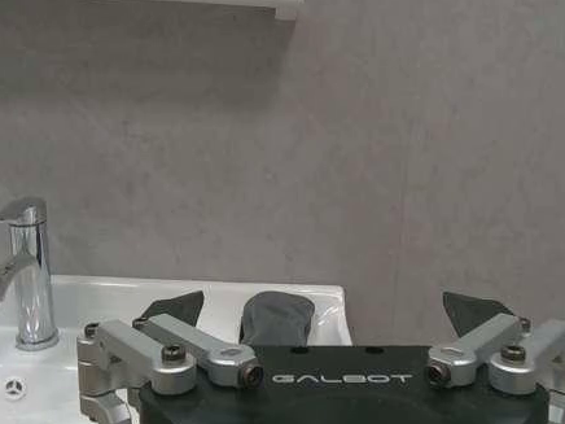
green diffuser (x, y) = No green diffuser visible
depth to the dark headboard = Not in view
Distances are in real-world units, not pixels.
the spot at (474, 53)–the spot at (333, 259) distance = 344 millimeters
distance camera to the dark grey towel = 634 millimeters
